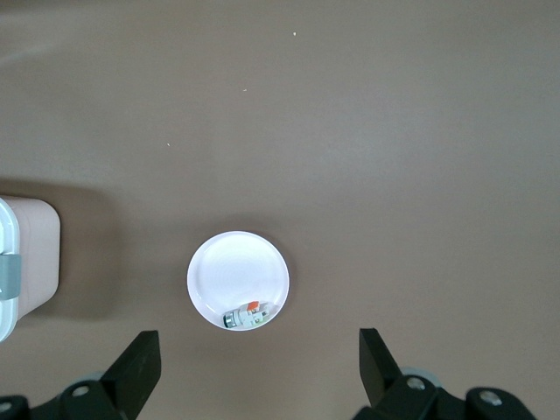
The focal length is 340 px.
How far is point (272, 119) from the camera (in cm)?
59.6
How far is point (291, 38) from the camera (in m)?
0.58
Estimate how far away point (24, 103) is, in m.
0.60
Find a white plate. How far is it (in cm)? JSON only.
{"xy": [238, 269], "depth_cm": 61.7}
